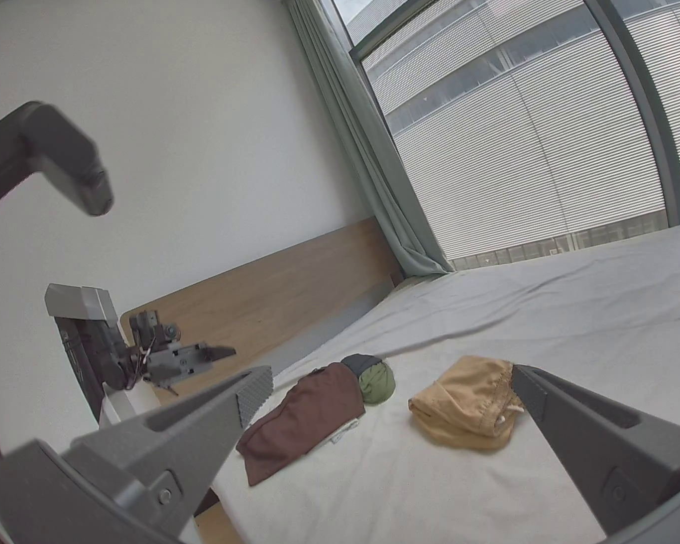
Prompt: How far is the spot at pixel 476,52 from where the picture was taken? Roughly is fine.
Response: About 96 cm

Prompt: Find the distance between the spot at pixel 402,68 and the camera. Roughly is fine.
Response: About 130 cm

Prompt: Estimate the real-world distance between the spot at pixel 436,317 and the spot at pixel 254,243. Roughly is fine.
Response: About 89 cm

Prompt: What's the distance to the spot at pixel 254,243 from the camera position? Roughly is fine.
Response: About 123 cm

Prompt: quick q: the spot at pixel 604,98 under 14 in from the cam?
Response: Nope

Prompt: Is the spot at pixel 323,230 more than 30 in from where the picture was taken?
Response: Yep

